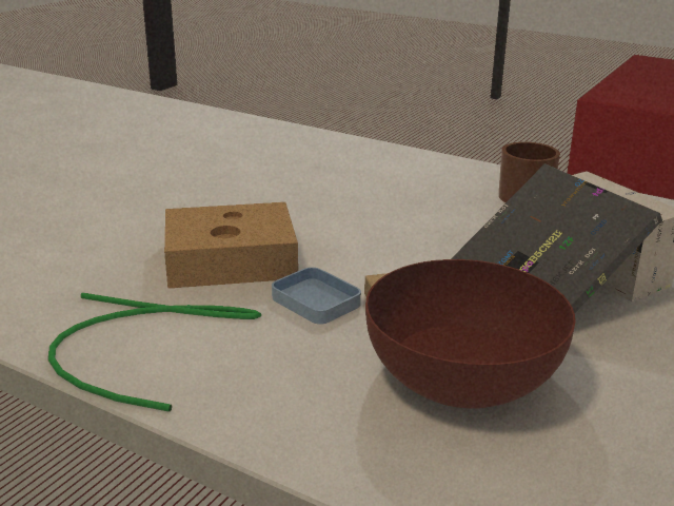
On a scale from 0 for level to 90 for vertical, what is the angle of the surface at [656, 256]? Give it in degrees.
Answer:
90
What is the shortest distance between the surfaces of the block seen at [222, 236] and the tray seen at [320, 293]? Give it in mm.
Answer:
6
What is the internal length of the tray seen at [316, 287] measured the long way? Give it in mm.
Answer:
61
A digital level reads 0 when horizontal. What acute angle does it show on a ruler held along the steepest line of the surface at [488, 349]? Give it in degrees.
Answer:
0
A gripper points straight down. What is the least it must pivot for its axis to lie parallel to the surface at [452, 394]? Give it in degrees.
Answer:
27
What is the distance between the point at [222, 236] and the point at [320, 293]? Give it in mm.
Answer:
108
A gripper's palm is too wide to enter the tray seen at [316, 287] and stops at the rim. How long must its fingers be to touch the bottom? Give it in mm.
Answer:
11
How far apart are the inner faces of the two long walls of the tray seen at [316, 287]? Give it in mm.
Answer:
49
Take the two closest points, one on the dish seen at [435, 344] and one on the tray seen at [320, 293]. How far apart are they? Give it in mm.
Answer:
51
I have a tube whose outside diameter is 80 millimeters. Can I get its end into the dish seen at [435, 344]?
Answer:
Yes.
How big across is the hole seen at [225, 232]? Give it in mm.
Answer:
27
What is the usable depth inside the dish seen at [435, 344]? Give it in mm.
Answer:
48
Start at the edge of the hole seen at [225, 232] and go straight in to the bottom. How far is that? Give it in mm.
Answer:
8
